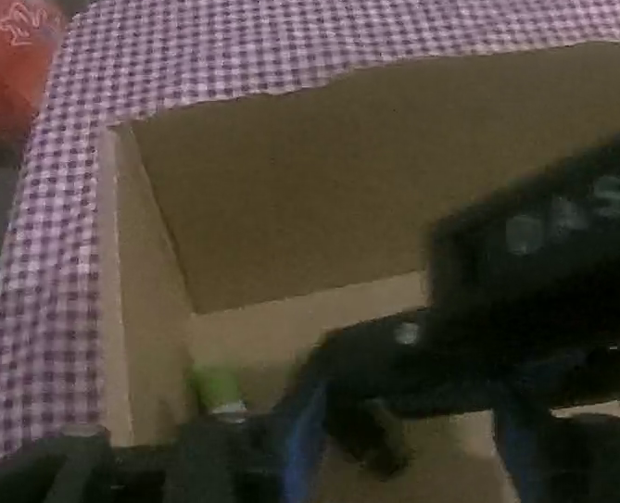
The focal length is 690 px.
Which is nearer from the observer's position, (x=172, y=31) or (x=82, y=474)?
(x=82, y=474)

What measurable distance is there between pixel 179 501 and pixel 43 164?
29.5 centimetres

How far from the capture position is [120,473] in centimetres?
9.7

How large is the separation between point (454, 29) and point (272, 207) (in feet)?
0.684

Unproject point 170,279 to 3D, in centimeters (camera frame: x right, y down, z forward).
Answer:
(-4.8, 1.0, 23.4)

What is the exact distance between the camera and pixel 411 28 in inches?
15.16

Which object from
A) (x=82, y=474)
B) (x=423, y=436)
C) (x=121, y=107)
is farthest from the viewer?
(x=121, y=107)

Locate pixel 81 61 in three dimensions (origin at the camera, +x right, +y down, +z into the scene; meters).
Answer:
(-0.139, -0.111, 0.386)

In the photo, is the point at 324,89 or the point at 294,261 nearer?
the point at 324,89

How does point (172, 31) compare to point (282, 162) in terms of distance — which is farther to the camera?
point (172, 31)

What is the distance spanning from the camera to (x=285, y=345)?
27.2 cm

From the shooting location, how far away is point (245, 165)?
0.222 metres

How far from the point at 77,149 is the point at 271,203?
0.519 feet

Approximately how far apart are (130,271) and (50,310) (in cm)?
13.7

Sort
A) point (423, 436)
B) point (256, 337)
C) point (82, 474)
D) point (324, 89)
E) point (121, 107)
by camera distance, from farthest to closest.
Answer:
point (121, 107) > point (256, 337) > point (423, 436) > point (324, 89) > point (82, 474)

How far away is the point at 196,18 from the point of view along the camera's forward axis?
40.2 centimetres

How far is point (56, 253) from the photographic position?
30.9 cm

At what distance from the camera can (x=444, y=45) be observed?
1.231 ft

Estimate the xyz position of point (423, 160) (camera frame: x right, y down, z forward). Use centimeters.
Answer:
(3.9, -3.1, 23.6)

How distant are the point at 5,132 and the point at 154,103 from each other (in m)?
0.673

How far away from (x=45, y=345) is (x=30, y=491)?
8.36 inches

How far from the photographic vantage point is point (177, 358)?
0.224 metres

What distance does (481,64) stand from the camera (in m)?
0.208
